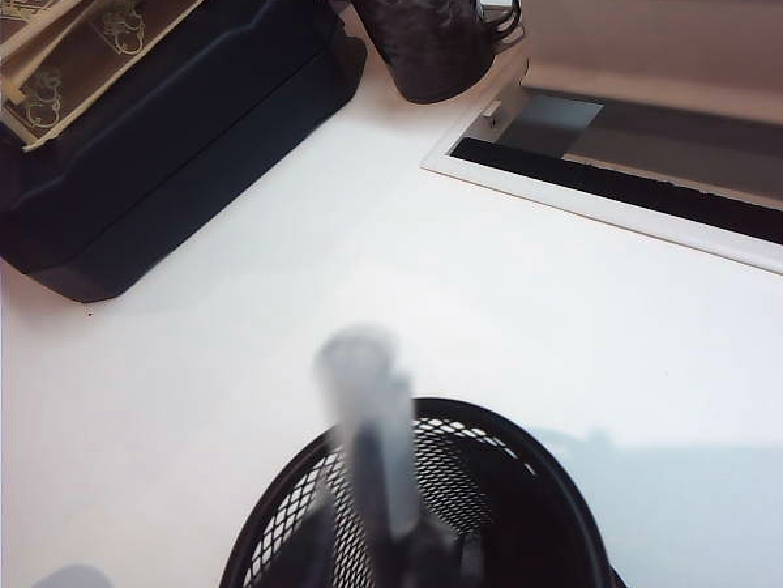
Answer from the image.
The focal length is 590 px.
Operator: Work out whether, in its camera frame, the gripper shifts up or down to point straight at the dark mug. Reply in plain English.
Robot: That's a move up.
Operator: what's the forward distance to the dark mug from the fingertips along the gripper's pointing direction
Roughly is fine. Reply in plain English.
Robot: 13 in along the approach axis.
